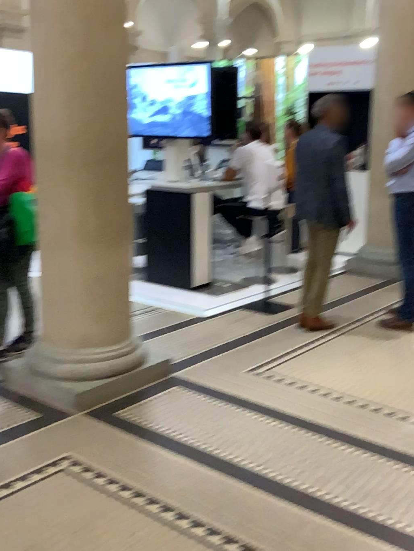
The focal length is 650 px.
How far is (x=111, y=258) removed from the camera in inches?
148

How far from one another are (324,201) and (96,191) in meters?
1.81

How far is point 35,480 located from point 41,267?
1315 millimetres

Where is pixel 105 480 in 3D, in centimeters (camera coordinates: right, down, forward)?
(-44, 88, 287)

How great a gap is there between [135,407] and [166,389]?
1.00ft

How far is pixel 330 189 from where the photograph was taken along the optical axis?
15.3ft

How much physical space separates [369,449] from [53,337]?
1.81 m

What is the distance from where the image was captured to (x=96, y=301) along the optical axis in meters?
3.74

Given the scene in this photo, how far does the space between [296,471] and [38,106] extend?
89.6 inches

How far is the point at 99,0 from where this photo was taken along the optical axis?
3.39m

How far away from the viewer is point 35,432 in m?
3.33

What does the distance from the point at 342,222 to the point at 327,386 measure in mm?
1362

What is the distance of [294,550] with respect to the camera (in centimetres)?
241

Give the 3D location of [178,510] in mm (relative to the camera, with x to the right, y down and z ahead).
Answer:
(-113, 942, 2656)

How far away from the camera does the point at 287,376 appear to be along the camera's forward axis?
4074mm

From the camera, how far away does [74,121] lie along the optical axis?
3456 millimetres

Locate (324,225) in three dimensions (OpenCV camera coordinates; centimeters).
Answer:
(86, -37, 472)

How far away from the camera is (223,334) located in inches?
191
